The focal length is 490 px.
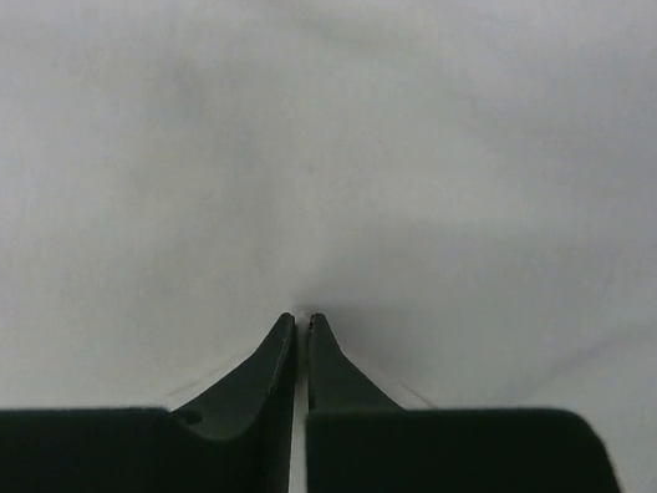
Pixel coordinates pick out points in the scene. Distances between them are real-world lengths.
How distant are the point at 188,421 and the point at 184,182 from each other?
0.295 feet

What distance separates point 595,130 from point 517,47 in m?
0.030

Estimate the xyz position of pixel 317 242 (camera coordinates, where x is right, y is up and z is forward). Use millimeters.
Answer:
(-3, 1, 145)

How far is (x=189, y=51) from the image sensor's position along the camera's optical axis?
0.138 meters

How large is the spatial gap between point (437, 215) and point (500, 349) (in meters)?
0.045

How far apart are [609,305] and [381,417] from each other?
130 millimetres

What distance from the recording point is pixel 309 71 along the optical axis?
0.135m

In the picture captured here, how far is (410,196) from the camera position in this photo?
0.457 ft

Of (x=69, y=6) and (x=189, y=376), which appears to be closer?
(x=69, y=6)

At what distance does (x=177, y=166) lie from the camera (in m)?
0.146

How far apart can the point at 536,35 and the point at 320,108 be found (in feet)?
0.193

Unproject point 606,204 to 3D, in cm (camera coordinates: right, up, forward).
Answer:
(7.6, 1.1, 13.3)

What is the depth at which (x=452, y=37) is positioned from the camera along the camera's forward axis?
129 millimetres

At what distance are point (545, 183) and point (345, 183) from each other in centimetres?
5.5

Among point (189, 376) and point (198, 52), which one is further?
point (189, 376)

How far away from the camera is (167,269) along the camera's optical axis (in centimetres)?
15.4

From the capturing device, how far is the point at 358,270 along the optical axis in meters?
0.146

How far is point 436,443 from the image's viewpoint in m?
0.033

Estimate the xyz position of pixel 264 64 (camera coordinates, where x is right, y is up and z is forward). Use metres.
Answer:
(-0.018, 0.050, 0.136)

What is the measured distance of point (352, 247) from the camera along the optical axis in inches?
5.69

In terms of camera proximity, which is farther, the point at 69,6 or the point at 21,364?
the point at 21,364
